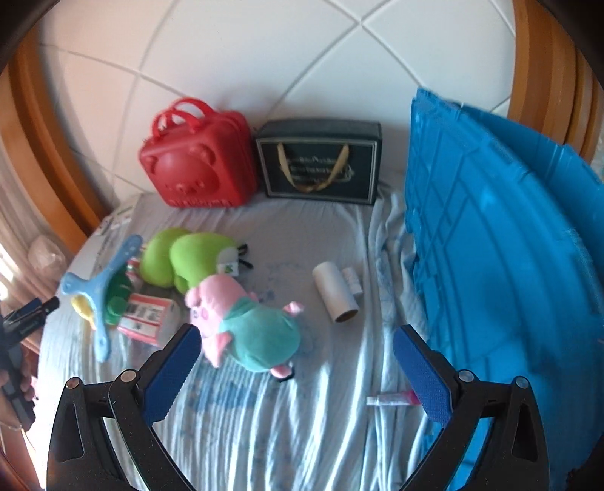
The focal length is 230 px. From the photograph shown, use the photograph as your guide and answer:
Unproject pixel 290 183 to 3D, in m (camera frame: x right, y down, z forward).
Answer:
(-0.016, -0.178, 0.541)

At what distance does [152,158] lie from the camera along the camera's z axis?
17.63 inches

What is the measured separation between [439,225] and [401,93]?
1.497ft

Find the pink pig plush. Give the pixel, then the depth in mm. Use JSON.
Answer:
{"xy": [249, 325], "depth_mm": 294}

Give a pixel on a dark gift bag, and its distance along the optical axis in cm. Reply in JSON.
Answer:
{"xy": [321, 162], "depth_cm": 47.4}

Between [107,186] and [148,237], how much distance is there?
1.479ft

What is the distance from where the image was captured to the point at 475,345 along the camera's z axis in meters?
0.14

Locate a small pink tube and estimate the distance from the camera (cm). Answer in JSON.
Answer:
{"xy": [393, 399], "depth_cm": 26.6}

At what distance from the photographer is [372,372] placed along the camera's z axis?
298mm

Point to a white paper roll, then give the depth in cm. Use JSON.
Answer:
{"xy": [336, 291], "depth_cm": 36.2}

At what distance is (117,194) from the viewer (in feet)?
2.39

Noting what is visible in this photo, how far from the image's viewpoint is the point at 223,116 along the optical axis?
0.42m

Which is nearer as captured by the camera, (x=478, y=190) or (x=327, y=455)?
(x=478, y=190)

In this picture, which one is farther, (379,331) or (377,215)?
(377,215)

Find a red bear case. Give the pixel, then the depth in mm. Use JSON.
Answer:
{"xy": [196, 162], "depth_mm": 445}

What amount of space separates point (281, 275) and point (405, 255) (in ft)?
0.80

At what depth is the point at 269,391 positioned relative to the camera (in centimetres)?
30.8

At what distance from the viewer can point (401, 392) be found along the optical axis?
270mm

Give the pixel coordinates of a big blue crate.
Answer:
(502, 242)

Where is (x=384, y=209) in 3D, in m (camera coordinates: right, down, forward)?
(0.203, -0.112, 0.504)

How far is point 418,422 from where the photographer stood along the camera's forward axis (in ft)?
0.77

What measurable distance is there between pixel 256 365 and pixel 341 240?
0.30 metres

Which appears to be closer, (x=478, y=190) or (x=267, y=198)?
(x=478, y=190)
